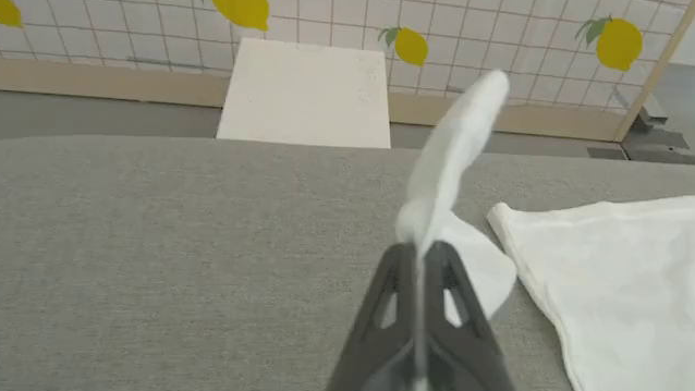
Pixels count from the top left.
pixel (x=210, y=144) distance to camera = 38.5 centimetres
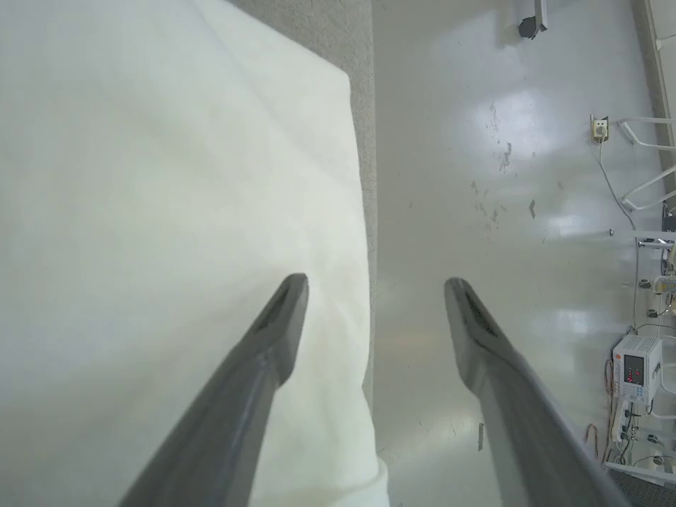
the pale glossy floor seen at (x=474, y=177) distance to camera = 82.9 centimetres
